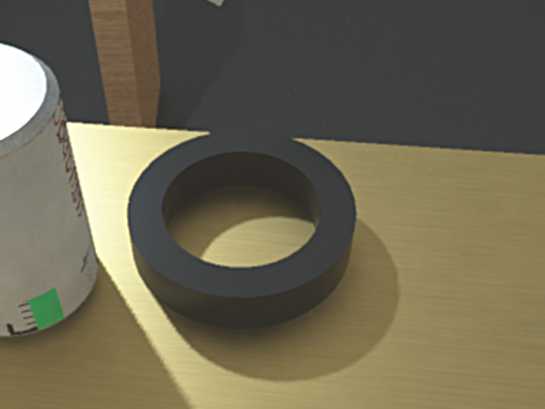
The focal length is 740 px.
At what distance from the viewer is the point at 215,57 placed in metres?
2.344

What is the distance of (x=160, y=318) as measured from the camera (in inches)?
13.26

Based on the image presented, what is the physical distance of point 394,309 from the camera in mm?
345

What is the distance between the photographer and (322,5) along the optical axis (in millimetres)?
2564

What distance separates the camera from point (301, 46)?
7.859 ft

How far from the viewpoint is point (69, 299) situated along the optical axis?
12.81 inches

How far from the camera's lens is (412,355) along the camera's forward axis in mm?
328

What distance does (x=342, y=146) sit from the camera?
1.384 feet
